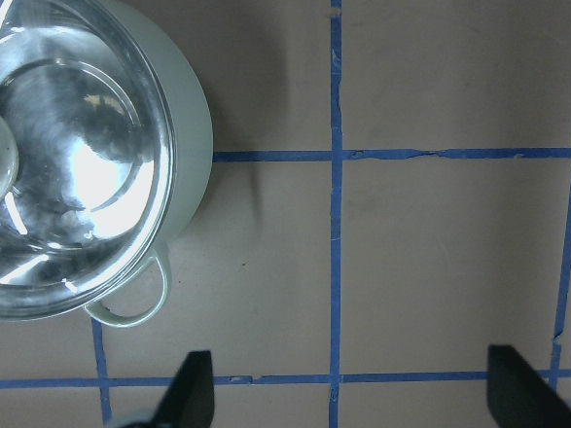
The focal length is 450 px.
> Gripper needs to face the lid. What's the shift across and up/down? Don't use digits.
left by twenty-one centimetres and up by eleven centimetres
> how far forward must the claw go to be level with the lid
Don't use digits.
twenty-three centimetres
